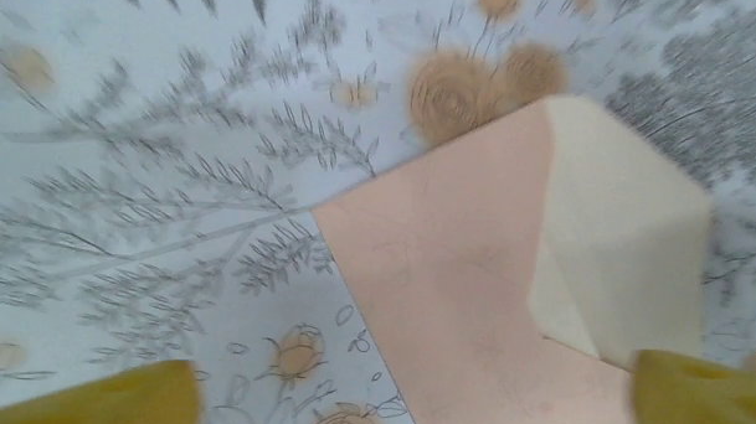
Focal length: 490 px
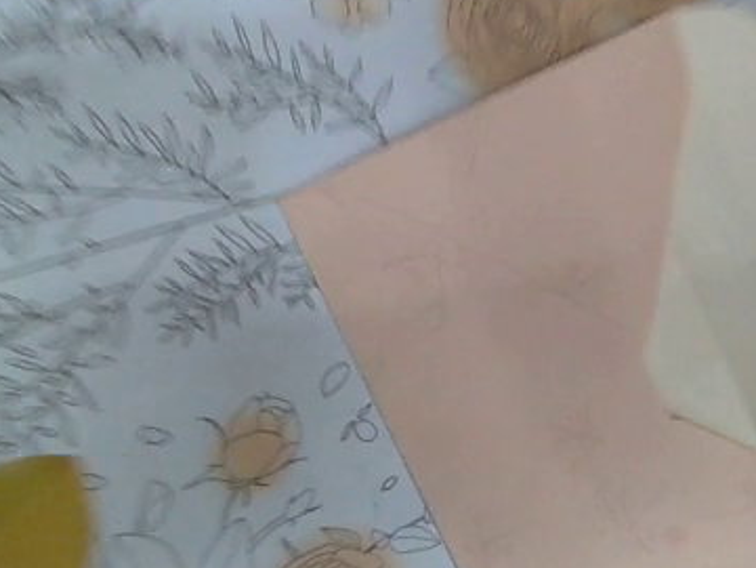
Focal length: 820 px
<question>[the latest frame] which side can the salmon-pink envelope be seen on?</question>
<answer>right</answer>
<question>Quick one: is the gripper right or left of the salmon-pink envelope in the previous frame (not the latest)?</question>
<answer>left</answer>
